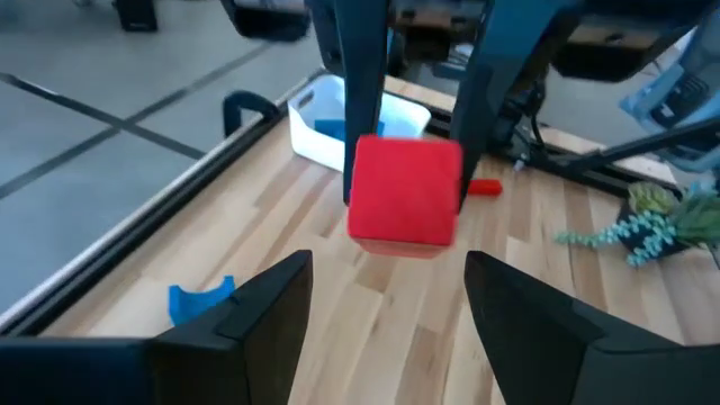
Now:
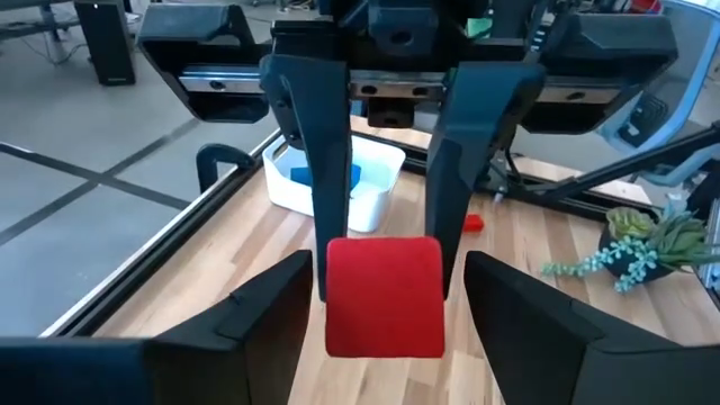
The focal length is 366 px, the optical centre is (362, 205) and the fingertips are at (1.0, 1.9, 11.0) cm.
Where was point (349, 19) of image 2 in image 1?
out of view
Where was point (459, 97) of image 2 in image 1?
[496, 22]
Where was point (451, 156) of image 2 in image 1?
[481, 79]
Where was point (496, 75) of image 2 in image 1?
[535, 2]
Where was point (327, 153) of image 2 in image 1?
[364, 69]
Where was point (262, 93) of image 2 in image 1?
[305, 12]
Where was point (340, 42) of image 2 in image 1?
out of view
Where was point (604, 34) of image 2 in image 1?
out of view
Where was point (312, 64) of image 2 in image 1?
out of view
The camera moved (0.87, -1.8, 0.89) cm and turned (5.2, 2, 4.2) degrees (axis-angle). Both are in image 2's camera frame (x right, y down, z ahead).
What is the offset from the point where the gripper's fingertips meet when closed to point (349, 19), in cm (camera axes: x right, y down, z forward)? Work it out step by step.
Same point in image 1: out of view, so can't triangulate
Estimated depth ≈ 12.9 cm
Right of the camera = (x − centre x) × depth ÷ focal length = (349 − 362) × 12.9 ÷ 366 = -0.5 cm
Down from the camera = (y − centre y) × depth ÷ focal length = (19 − 205) × 12.9 ÷ 366 = -6.6 cm
Offset = (right, down, depth) − fingertips = (-0.5, -6.6, 12.9) − (1.0, 1.9, 11.0) = (-1.5, -8.5, 1.9) cm
Between the fingers? no
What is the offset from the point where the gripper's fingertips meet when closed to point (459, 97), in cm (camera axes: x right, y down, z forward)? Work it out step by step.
Same point in image 1: (496, 22)
Lens distortion: small
With the camera's turn undone = (496, 22) rotated by (-5.2, -2, -4.2) degrees = (465, 55)
Disparity in y = 55 − 97 = -42 px
Pixels from centre = 55 − 205 = -150 px
Depth = (focal length × move down − pixels from centre × move ahead) ÷ disparity = (366 × (-1.8) − (-150) × 0.89) ÷ (-42) = (-658.8 − (-133.5)) ÷ (-42) = -525.3 ÷ (-42) = 12.5 cm
Right of the camera = (x − centre x) × depth ÷ focal length = (459 − 362) × 12.5 ÷ 366 = 3.3 cm
Down from the camera = (y − centre y) × depth ÷ focal length = (97 − 205) × 12.5 ÷ 366 = -3.7 cm
Offset = (right, down, depth) − fingertips = (3.3, -3.7, 12.5) − (1.0, 1.9, 11.0) = (2.3, -5.6, 1.5) cm
Between the fingers? no
